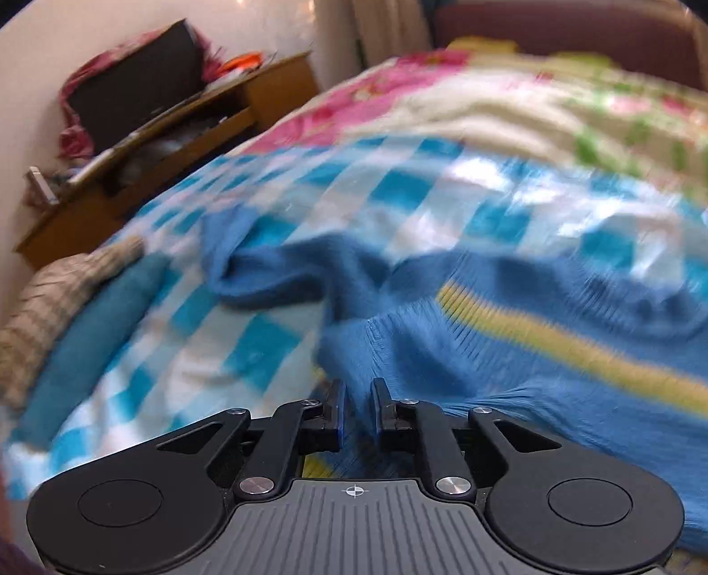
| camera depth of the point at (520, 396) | 15.4 cm |
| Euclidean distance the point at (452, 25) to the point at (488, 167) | 190.4 cm |
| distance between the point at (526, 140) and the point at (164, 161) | 107.5 cm |
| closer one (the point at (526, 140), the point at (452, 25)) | the point at (526, 140) |
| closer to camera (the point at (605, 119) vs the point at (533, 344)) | the point at (533, 344) |
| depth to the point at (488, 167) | 36.2 cm |
